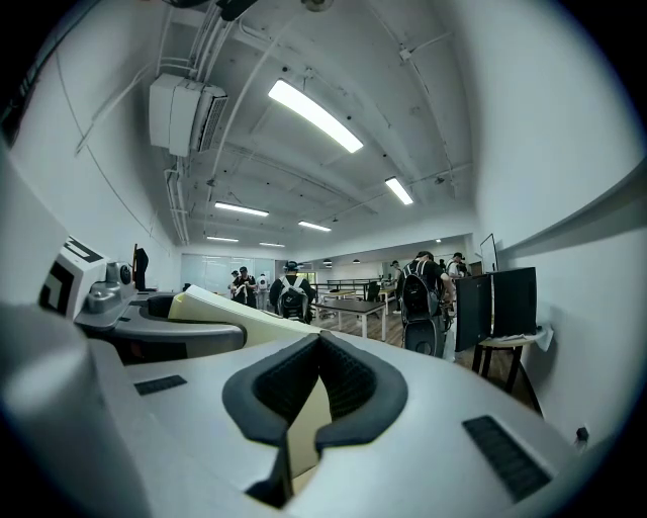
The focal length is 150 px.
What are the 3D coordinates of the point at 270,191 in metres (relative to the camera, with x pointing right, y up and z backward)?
(-1.384, 1.722, -3.879)

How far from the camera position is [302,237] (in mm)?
6504

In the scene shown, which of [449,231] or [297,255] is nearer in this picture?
[449,231]

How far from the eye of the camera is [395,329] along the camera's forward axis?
3.090 m

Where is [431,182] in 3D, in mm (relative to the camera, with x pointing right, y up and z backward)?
(2502, 1644, -2843)

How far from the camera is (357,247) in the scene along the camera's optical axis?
5.370 m

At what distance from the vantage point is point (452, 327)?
1.105 m

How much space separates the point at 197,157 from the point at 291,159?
1.963m

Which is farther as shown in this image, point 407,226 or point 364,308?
point 407,226

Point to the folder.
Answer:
[227, 314]

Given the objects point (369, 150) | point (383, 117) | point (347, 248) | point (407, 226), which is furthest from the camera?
point (347, 248)

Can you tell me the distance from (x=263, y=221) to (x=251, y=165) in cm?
297.8

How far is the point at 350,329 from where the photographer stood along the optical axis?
11.271 feet

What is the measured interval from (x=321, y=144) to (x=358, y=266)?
14.649 feet

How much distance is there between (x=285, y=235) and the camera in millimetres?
6044

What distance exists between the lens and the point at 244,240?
215.70 inches

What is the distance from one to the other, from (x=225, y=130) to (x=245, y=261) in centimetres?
473.6

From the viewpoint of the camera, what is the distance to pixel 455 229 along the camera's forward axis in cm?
315.7
